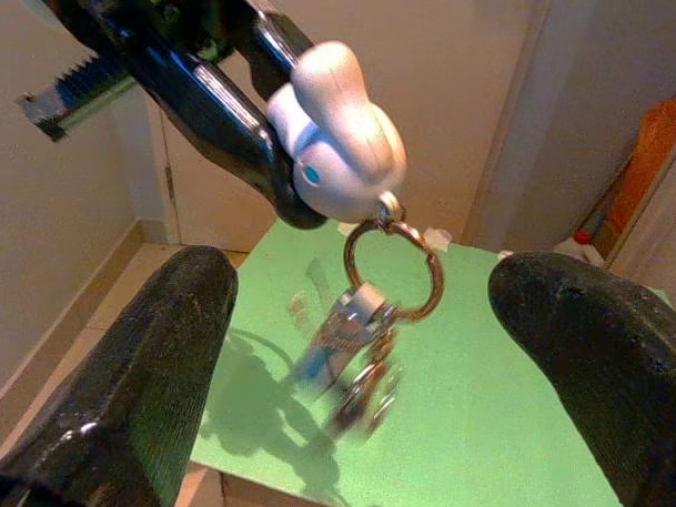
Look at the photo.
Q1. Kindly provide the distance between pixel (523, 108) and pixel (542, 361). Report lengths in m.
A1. They're about 0.988m apart.

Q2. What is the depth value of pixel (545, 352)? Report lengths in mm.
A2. Approximately 87mm.

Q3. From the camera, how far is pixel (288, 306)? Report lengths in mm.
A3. It's roughly 518mm from the lens.

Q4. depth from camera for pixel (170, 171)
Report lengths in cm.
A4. The depth is 114.1cm.

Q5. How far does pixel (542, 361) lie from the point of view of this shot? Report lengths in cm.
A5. It's roughly 8.9cm from the lens.

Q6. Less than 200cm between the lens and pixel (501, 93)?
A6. Yes.

